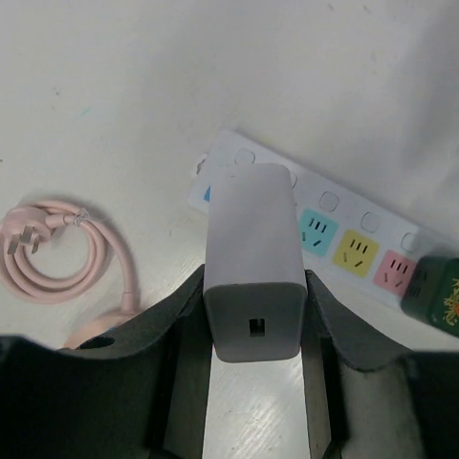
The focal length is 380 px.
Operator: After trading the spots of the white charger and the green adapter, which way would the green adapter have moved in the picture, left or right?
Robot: left
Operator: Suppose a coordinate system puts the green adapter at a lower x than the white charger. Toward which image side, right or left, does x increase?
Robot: left
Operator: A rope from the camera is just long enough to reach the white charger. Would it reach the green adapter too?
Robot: no
